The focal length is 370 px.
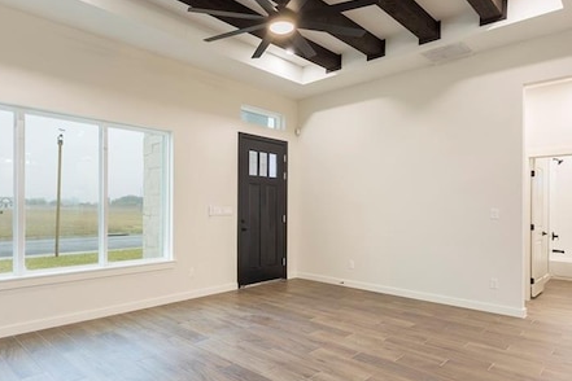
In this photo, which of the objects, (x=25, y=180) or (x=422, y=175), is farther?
(x=422, y=175)

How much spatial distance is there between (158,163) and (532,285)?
5.68 m

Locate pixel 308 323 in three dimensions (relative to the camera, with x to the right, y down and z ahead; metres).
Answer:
(0.24, 1.53, 4.17)

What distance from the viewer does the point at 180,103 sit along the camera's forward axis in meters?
5.15

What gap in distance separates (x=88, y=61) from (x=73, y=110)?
2.03 feet

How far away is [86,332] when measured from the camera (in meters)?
3.58

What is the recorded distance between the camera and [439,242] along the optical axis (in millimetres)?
5367

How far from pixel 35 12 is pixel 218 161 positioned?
286 cm

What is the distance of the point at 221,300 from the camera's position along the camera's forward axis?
508cm

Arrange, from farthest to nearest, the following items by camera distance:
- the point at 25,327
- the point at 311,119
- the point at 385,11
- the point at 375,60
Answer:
the point at 311,119 > the point at 375,60 > the point at 385,11 > the point at 25,327

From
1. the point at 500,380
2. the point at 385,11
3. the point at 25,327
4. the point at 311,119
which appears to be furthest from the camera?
the point at 311,119

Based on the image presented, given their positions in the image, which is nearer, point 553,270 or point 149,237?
point 149,237

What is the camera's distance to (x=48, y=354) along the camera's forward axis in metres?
2.98

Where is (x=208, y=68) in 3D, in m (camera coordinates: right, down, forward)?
(-1.15, -1.76, 5.32)

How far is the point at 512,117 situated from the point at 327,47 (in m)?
2.58

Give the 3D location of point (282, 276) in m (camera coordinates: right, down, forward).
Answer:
(-0.10, 1.58, 6.62)

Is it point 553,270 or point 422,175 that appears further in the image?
point 553,270

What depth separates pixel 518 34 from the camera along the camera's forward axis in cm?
466

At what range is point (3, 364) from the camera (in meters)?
2.75

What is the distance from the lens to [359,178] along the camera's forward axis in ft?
20.5

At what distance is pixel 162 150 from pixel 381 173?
3.38 meters

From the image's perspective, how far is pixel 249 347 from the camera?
3364 millimetres

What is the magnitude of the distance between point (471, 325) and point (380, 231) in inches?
77.5
